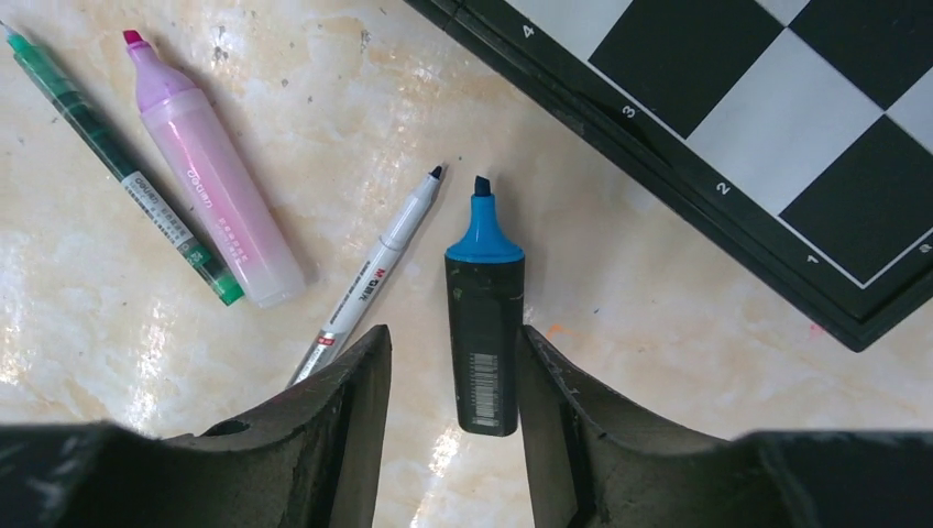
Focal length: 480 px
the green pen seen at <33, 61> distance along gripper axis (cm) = 8.0
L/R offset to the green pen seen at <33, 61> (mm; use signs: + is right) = -146
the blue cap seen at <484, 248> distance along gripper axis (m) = 0.026
